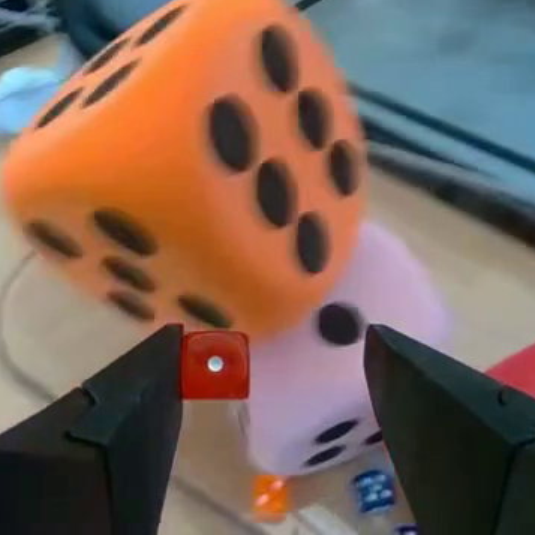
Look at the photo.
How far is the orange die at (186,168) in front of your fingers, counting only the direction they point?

0.007 meters.

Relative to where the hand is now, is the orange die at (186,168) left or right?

Left.

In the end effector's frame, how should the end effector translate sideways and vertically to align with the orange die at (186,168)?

0.021 meters to the left and 0.038 meters up.

